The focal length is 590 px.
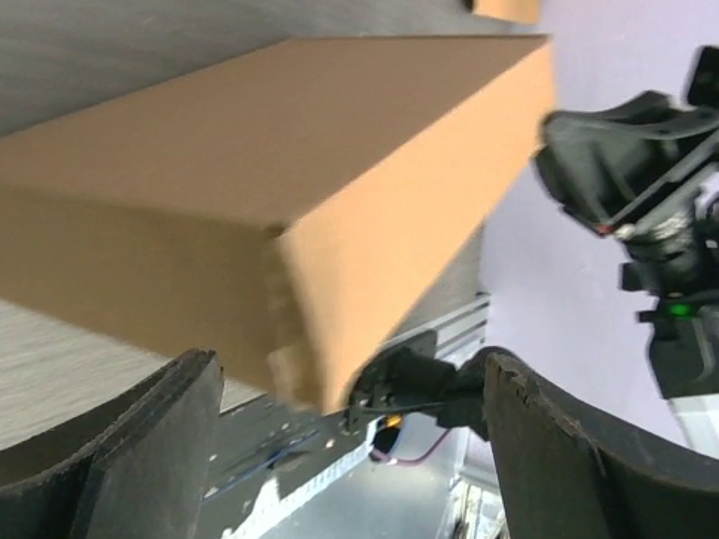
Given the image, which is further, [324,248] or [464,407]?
[464,407]

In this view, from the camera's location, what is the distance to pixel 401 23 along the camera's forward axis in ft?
1.788

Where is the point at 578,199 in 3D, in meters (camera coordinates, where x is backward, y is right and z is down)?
(-0.370, 0.139, -0.044)

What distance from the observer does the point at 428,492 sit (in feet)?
2.734

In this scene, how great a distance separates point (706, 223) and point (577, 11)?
504mm

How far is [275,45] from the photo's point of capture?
0.386 m

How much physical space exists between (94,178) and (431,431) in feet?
2.226

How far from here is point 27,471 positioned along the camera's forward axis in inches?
2.80

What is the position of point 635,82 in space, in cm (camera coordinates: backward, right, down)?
(-77.5, 36.6, -24.8)

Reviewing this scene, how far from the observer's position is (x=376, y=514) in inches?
27.10

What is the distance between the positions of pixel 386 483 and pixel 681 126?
514 mm

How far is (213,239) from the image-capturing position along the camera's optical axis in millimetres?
163

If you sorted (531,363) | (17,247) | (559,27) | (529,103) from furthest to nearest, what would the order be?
(531,363), (559,27), (529,103), (17,247)

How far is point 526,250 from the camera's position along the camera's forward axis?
0.874 m

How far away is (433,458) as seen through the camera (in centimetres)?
82.5

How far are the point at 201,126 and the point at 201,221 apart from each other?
8.9 cm

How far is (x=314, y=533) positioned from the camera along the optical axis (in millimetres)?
567

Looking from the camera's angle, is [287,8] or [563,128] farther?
[287,8]

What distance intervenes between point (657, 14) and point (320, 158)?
74.6 cm

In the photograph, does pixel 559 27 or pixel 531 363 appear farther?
pixel 531 363

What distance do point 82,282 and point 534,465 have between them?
0.571 ft

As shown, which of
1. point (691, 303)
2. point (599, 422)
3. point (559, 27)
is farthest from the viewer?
point (559, 27)

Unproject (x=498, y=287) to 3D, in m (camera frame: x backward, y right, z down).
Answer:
(-0.908, 0.217, 0.028)
